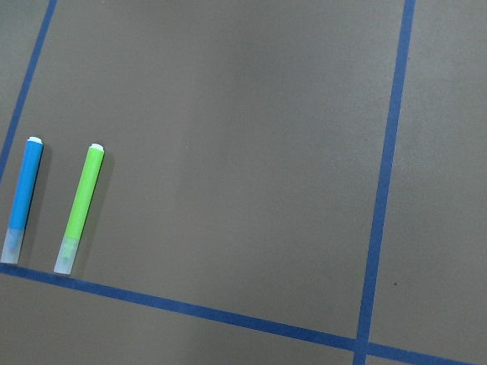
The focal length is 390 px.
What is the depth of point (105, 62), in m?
0.43
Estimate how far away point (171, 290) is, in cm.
36.4
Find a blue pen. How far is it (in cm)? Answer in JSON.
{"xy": [33, 150], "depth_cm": 40.6}
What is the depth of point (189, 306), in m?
0.36
